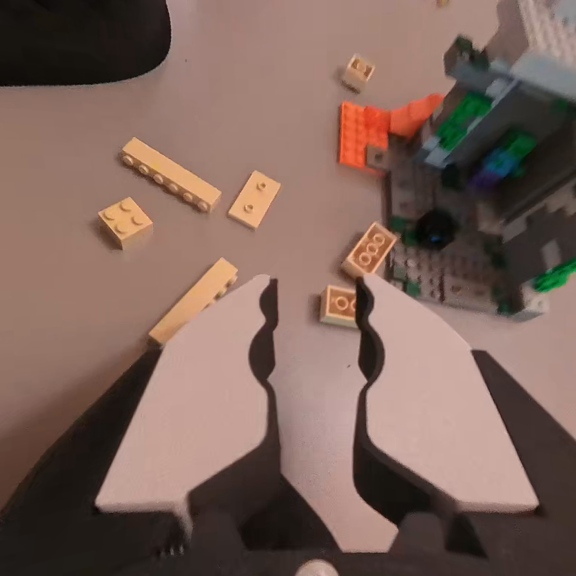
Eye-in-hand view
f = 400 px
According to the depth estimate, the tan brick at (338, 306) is 194 millimeters from the camera.
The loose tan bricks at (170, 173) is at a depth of 200 millimeters.
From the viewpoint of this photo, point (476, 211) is 254 millimeters away.
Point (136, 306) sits 179 millimeters from the camera.
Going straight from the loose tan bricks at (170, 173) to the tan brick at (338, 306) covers 103 millimeters.
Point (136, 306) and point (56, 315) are 30 millimeters apart.
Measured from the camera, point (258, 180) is 219 millimeters away.
